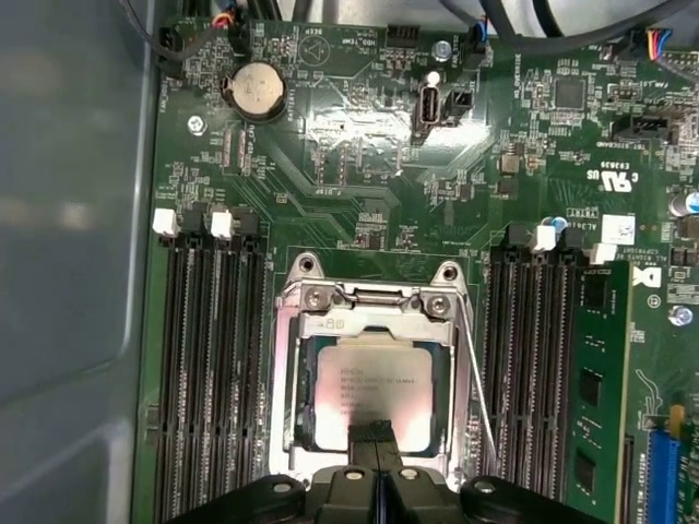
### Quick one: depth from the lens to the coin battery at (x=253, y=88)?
16.4 centimeters, roughly.

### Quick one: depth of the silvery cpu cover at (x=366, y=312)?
16.3 centimeters, roughly.

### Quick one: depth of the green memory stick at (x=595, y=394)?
14.9 centimeters, roughly.

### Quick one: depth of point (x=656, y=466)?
16.5 centimeters, roughly.

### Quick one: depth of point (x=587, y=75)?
17.1 centimeters, roughly.

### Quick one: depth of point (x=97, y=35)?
13.3 centimeters, roughly.

